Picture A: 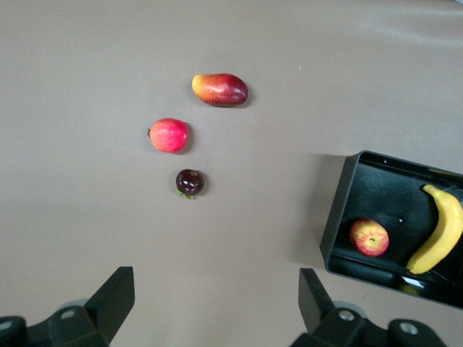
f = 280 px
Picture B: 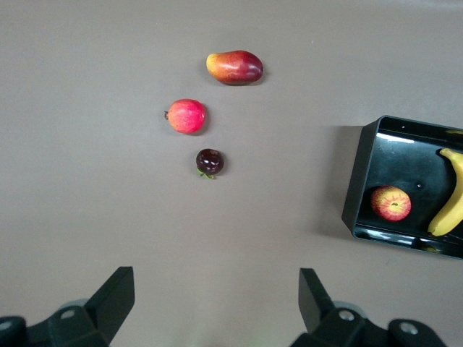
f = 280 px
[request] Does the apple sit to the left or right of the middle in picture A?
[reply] right
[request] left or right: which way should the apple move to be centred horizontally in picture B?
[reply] left
